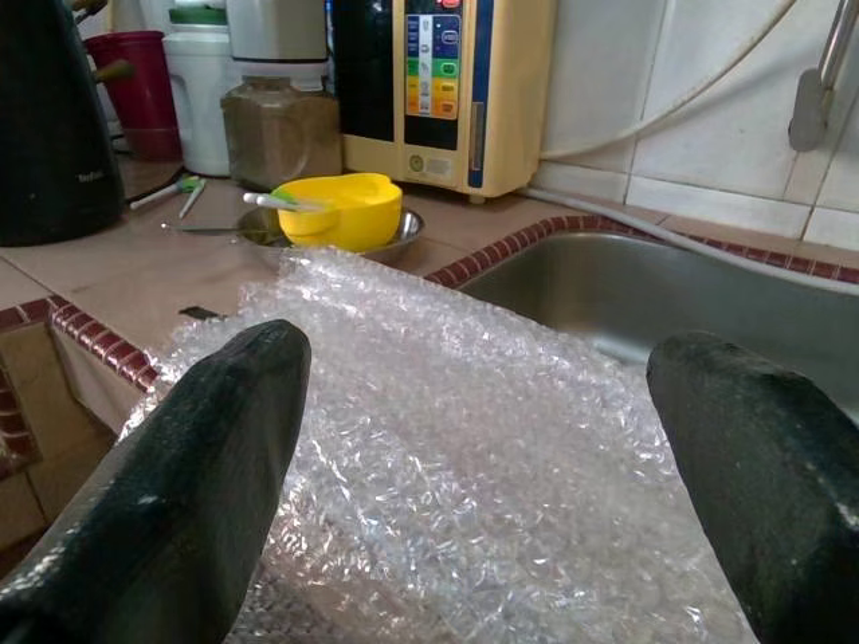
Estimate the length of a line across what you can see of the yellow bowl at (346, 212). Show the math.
True size ~ 10.2 cm
Opposite edges: (278, 212), (400, 212)
Apparent size = 400 - 278 = 122 px
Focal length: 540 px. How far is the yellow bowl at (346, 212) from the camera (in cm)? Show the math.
Distance = focal length * true size / apparent size = 540 * 10.2 / 122 = 45.1 cm
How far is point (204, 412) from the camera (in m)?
0.065
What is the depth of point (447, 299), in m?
0.323
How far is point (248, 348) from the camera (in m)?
0.082
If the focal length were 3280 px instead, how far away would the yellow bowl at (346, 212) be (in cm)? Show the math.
Distance = focal length * true size / apparent size = 3280 * 10.2 / 122 = 274.2 cm
